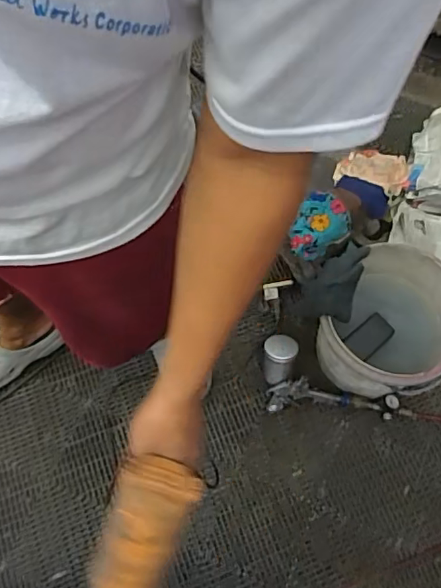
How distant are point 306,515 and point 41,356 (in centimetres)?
75.4

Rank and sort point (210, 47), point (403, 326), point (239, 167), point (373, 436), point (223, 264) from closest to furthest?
point (210, 47) < point (239, 167) < point (223, 264) < point (403, 326) < point (373, 436)

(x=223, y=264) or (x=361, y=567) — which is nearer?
(x=223, y=264)

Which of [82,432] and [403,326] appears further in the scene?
[82,432]

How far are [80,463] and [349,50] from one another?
117.3 cm

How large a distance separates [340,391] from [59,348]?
2.338 ft

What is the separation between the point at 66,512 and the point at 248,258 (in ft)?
3.38

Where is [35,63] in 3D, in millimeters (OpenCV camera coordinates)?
(-94, -117, 270)

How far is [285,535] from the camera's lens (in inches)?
44.77

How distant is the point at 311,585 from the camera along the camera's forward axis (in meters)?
1.09

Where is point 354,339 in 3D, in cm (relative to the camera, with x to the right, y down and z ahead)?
(29.6, 10.2, 111.9)

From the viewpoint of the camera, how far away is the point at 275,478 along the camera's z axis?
1183 mm

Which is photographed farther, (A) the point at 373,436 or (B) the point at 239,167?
(A) the point at 373,436

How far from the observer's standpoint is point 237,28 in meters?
0.25

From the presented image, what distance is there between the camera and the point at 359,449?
1.20m

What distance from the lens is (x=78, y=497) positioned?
1194 millimetres

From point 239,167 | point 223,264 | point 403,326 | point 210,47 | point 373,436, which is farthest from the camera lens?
point 373,436

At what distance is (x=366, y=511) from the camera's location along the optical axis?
45.30 inches

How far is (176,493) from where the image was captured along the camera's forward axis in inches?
18.15

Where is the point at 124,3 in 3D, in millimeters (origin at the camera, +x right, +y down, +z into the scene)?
(-41, -125, 227)

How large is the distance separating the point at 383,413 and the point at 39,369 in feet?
2.81

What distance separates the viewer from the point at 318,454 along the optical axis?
1.19 metres

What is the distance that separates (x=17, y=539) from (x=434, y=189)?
1.33 metres
